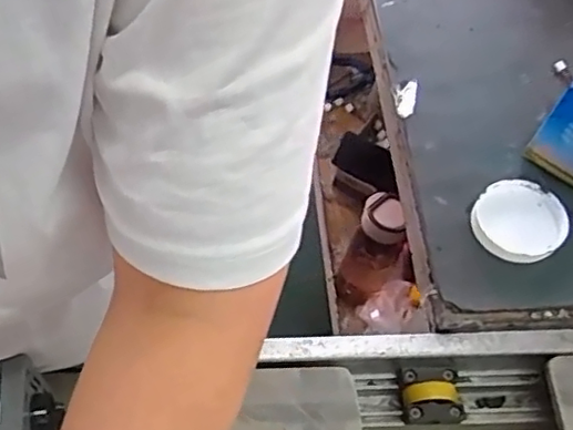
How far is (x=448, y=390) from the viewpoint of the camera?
60.1 centimetres

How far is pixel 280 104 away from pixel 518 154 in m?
0.55

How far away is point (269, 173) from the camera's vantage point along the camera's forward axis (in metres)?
0.24

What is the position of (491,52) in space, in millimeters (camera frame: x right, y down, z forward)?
(235, -185, 825)

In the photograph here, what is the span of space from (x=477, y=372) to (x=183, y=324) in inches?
17.70

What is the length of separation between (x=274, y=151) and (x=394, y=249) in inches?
31.06

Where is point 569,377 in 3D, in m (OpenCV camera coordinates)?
(0.249, 0.149, 0.596)

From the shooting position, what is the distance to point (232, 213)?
236 mm

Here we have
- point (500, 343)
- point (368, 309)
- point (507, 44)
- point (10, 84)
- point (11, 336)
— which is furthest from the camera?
point (368, 309)

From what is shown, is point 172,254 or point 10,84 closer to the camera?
point 10,84

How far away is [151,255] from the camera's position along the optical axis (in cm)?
25.4

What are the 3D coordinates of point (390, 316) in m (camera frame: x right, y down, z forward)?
(0.154, 0.160, 0.988)

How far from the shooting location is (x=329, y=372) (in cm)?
58.2

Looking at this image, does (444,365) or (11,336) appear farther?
(444,365)

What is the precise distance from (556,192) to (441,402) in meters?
0.25

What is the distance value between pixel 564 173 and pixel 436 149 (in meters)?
0.13

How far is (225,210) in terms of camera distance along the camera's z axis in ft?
0.77

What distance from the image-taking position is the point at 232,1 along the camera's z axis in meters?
0.20

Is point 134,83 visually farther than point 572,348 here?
No

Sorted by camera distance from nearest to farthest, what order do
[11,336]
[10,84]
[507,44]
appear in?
[10,84] < [11,336] < [507,44]

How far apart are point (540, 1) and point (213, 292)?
0.74 metres

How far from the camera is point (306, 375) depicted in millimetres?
578

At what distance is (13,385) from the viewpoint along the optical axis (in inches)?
15.17
